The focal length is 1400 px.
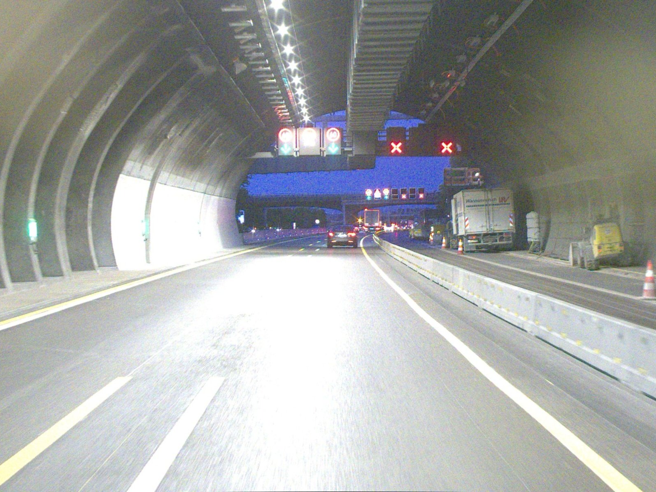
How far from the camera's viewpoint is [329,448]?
31.3 feet

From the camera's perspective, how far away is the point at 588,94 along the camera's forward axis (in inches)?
1817

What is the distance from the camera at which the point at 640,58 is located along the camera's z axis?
37219 millimetres

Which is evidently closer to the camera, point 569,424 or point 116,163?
point 569,424

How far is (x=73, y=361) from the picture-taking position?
49.8ft

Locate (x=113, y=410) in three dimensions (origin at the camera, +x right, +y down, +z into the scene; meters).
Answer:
(-1.73, 1.32, 11.32)

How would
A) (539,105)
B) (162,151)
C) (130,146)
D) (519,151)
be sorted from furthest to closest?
1. (519,151)
2. (539,105)
3. (162,151)
4. (130,146)

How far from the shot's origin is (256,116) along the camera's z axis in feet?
205

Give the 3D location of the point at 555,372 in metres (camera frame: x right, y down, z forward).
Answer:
(2.34, 1.29, 14.44)

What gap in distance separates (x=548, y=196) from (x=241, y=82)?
2533 cm

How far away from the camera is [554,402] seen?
12.0 metres

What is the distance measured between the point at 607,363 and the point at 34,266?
1988 cm

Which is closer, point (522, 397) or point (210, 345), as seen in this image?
point (522, 397)

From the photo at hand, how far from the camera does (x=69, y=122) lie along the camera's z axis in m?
31.7

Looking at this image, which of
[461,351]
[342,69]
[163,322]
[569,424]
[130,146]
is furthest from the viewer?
[342,69]

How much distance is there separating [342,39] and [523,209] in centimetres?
2367

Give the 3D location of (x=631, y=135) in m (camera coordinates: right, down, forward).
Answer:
(9.76, -3.53, 45.07)

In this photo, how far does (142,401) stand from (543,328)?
26.2ft

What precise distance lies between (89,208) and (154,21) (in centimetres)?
912

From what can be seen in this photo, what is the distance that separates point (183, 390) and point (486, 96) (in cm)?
5003

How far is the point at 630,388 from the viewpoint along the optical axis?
513 inches

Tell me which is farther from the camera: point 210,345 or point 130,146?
point 130,146

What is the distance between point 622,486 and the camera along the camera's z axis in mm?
8160
